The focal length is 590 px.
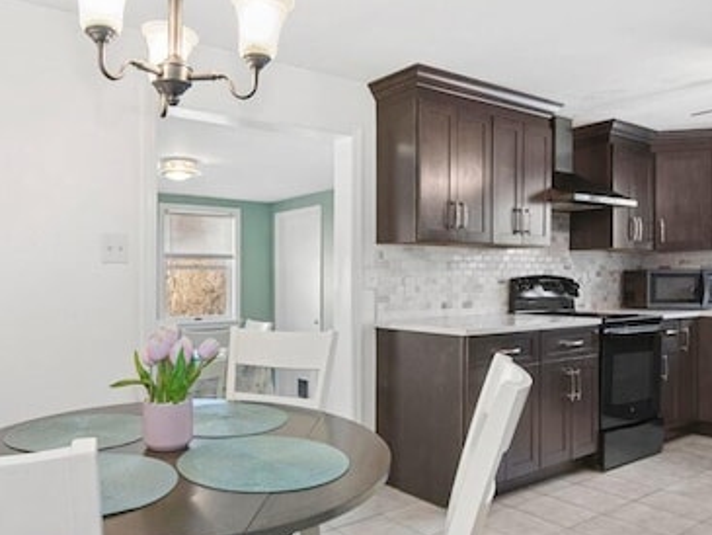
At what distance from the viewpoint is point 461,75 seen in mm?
3463

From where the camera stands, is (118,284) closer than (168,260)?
Yes

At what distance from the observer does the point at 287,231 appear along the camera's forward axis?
7.24m

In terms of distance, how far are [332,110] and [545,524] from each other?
239cm

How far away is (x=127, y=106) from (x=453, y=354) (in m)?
1.97

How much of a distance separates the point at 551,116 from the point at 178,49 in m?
3.19

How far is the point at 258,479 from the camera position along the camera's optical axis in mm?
1154

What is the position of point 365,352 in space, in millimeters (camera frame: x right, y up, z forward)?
(41, -491, 3421)

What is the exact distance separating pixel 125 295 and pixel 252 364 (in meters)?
0.75

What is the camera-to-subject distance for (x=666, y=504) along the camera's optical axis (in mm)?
3310

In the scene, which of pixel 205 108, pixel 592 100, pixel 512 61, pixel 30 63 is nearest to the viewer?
pixel 30 63

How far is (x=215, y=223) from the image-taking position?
7.06 metres

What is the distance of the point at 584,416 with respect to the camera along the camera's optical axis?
12.2 ft

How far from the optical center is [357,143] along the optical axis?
3.41m

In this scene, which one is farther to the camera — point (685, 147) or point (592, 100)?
point (685, 147)

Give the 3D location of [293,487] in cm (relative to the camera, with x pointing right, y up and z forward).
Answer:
(-12, -42, 112)

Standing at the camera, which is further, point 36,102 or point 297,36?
point 297,36

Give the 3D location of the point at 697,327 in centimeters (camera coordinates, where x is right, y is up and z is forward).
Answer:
(251, -46, 480)

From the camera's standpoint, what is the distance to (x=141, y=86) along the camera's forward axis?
253 cm

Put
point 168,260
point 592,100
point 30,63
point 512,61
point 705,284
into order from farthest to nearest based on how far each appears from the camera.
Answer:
point 168,260, point 705,284, point 592,100, point 512,61, point 30,63

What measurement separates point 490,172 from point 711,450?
8.42 ft

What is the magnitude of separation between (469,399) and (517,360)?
1.33ft

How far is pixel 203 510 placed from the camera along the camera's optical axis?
0.98 m
